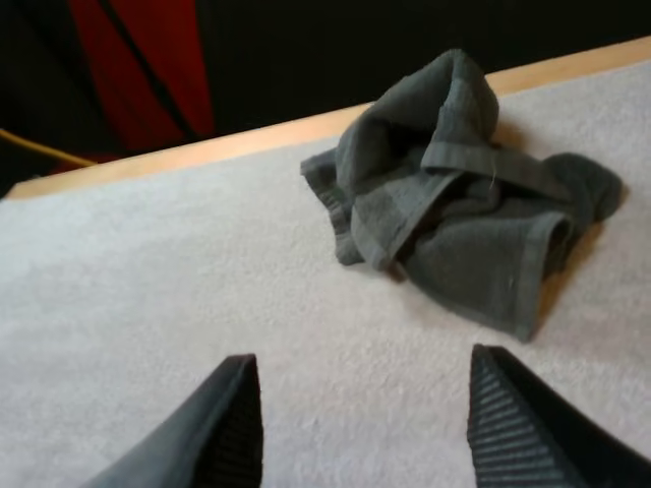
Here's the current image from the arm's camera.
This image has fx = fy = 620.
What distance is the surface at column 480, row 248 from the camera at?

445 mm

Identify whichever of the surface at column 1, row 86 and the surface at column 568, row 365 lies farther from the camera.

the surface at column 1, row 86

Tell me the distance from the viewpoint to the surface at column 388, row 60.

1130 mm

distance camera the surface at column 144, row 352

574 mm

Depth-wise, which is further back, the surface at column 412, row 374 or the surface at column 349, row 236?

the surface at column 349, row 236

